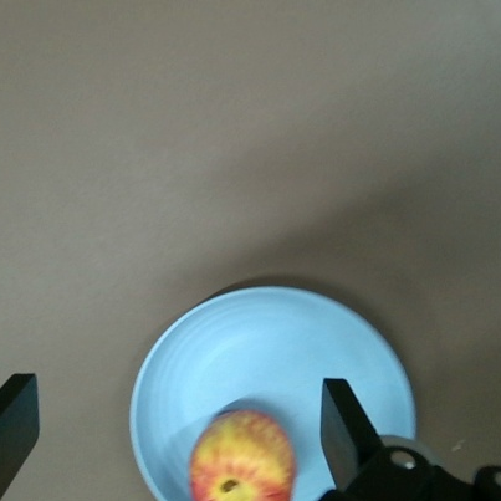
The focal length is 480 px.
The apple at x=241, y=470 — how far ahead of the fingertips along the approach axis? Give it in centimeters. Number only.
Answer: 13.3
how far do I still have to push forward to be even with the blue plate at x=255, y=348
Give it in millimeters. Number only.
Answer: 191
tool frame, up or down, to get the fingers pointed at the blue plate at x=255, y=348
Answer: down
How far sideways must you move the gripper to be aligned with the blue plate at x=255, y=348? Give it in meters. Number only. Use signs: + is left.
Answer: -0.043
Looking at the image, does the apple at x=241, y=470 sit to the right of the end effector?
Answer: yes
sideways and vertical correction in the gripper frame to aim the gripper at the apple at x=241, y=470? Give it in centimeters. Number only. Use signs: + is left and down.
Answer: (-2.9, 10.7)
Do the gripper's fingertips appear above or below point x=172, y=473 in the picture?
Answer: above
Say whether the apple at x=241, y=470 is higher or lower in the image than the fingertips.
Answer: lower
